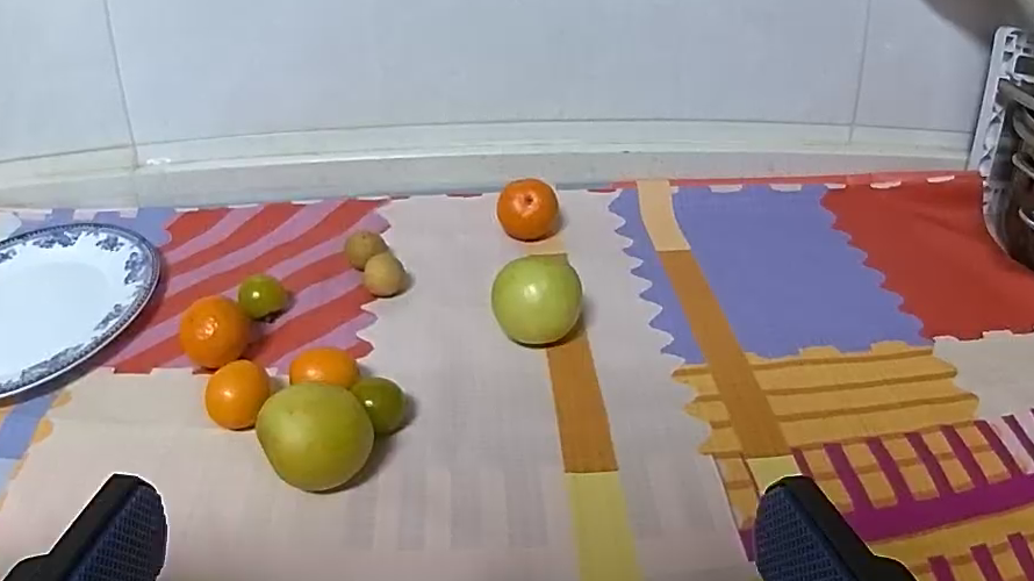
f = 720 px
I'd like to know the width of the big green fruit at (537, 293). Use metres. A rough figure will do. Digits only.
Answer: 0.05
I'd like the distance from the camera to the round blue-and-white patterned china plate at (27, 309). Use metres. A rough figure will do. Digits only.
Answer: 0.44
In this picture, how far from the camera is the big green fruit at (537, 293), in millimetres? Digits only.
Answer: 378
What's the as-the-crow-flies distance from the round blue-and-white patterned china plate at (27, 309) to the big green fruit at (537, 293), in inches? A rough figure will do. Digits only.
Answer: 14
